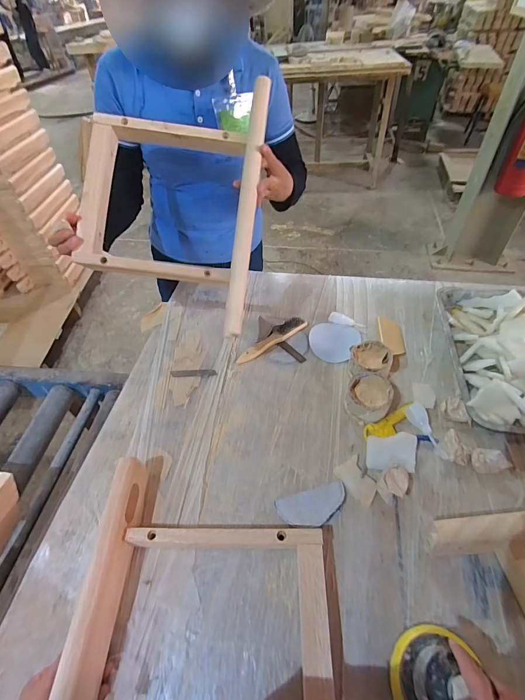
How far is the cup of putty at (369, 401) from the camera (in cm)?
65.7
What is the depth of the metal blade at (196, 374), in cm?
75.6
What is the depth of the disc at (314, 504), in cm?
55.9
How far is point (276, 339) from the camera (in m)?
0.790
